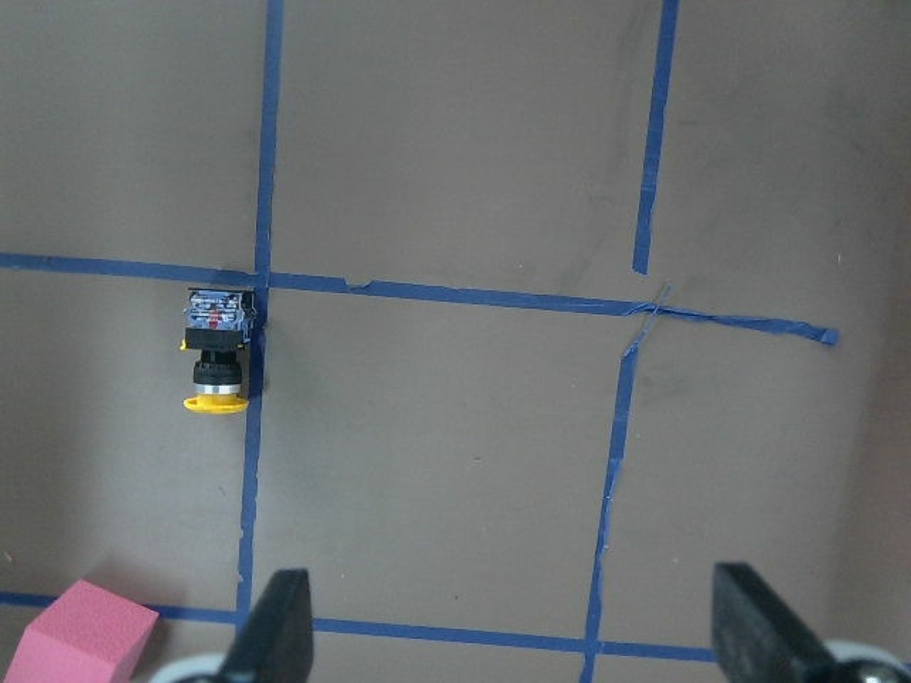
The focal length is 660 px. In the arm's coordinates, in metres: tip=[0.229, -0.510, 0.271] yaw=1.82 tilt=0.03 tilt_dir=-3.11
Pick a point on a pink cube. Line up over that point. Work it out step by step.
Pink cube: at (90, 636)
Going straight down, the gripper lands at: (477, 401)
Error right in the image ~ -0.244 m
Error up in the image ~ -0.137 m
Image right, in the arm's axes = (cos(yaw), sin(yaw)) = (cos(1.82), sin(1.82)) = (-0.247, 0.969)
Image up, in the arm's axes = (-sin(yaw), cos(yaw)) = (-0.969, -0.247)
Move = error right * image right + error up * image up = -0.244 * (-0.247, 0.969) + (-0.137) * (-0.969, -0.247) = (0.193, -0.203) m
New position = tip + move = (0.229, -0.510) + (0.193, -0.203) = (0.422, -0.713) m
Length of the move = sqrt(0.193**2 + (-0.203)**2) = 0.280 m
Lined up before moving (within 0.02 m)? 0.280 >= 0.02, so no
